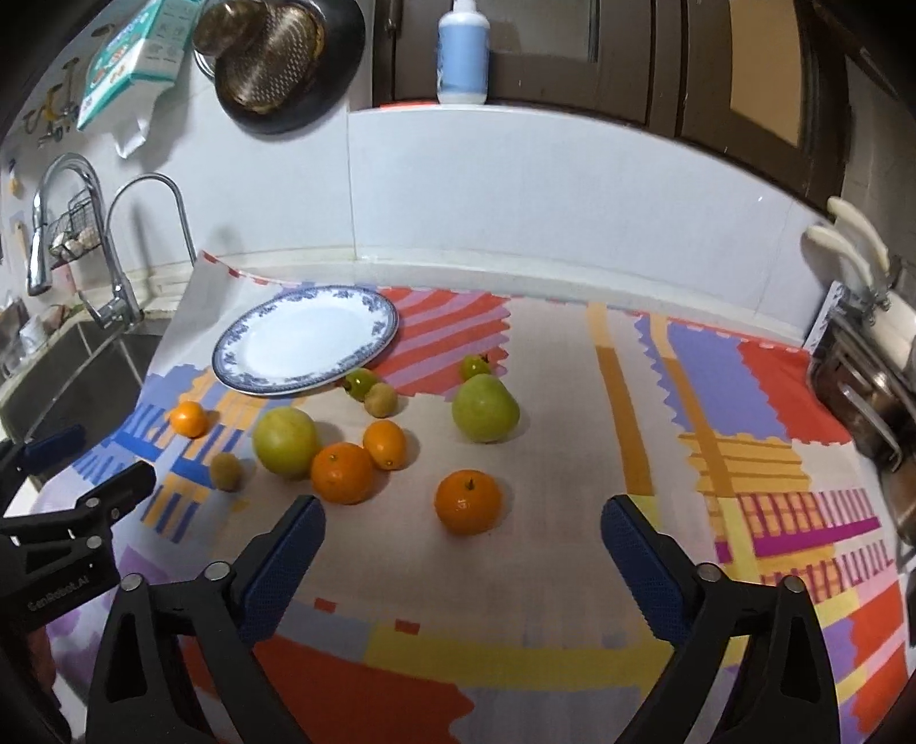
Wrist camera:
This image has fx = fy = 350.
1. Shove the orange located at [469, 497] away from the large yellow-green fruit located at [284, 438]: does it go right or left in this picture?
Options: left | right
right
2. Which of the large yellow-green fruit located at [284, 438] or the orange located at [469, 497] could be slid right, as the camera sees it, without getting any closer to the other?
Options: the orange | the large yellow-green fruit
the orange
